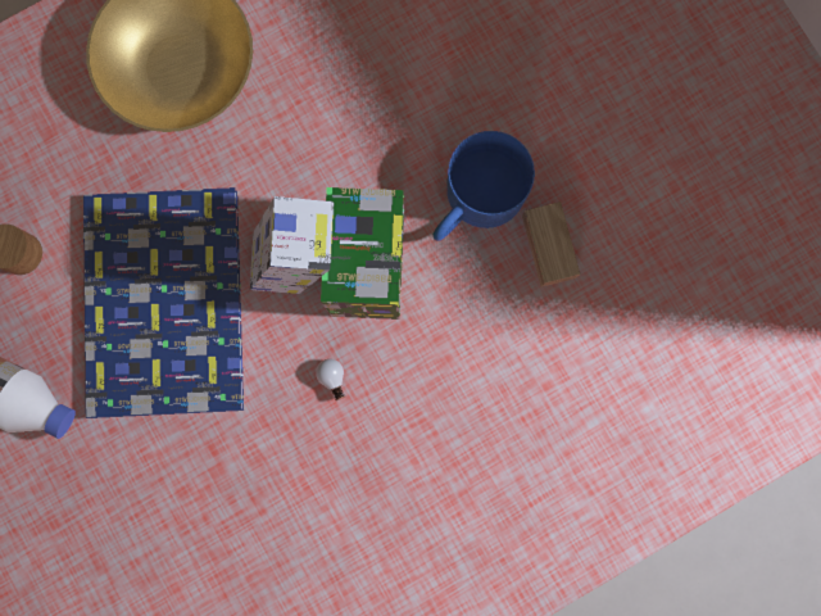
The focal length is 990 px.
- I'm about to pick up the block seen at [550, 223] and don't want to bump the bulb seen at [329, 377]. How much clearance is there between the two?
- 0.210 m
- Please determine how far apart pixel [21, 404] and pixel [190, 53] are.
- 0.383 m
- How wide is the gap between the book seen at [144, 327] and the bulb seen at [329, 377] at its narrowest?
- 0.072 m
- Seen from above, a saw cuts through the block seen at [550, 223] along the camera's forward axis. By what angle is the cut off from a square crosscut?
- 76 degrees
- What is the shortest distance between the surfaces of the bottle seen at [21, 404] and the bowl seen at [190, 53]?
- 0.253 m
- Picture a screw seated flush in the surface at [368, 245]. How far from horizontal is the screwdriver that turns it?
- 90 degrees
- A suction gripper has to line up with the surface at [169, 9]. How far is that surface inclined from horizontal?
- 43 degrees
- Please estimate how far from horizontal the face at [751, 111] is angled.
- 0 degrees
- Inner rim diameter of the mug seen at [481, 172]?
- 0.078 m
